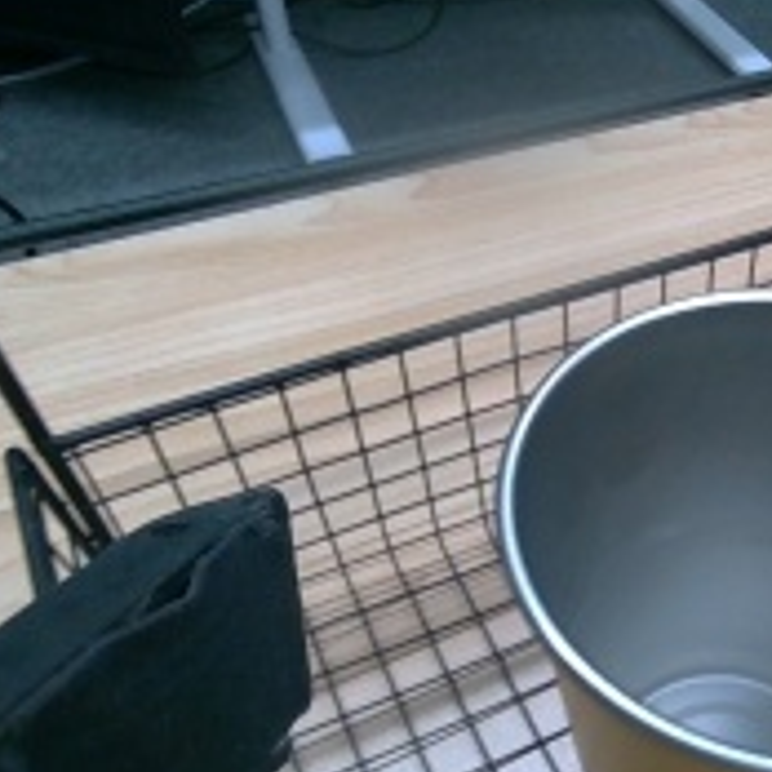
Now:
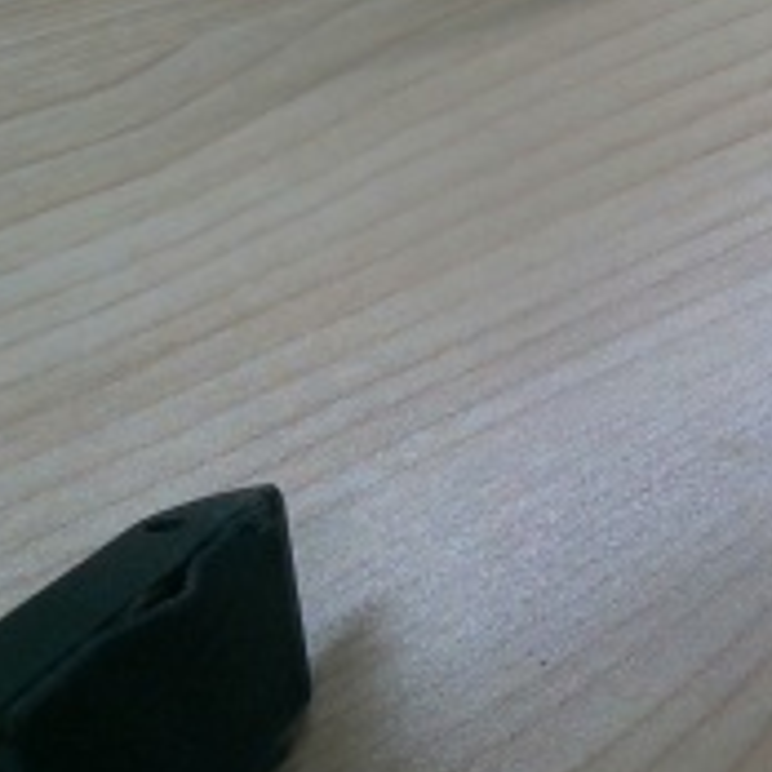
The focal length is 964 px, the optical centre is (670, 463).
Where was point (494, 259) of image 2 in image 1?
out of view
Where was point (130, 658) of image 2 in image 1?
on the gripper
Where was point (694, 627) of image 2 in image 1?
out of view
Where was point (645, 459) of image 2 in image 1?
out of view
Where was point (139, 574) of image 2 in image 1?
on the gripper
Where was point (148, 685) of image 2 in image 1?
on the gripper
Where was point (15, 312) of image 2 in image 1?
out of view
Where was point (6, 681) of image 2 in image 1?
on the gripper
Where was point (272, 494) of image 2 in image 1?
on the gripper
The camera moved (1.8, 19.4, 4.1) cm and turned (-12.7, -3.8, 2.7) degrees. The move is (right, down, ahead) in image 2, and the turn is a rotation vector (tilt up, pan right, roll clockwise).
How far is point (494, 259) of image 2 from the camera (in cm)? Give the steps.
Same point in image 1: out of view, so can't triangulate
Depth by eye: about 12.0 cm
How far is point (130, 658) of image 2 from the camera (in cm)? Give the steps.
Same point in image 1: it moves with the camera, so can't triangulate
Depth by eye: about 6.3 cm
